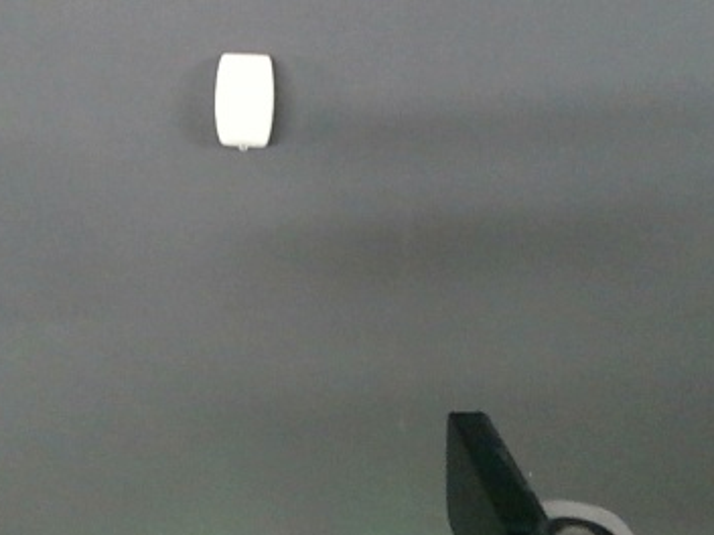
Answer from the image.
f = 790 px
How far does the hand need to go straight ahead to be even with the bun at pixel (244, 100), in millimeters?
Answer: ~356 mm.
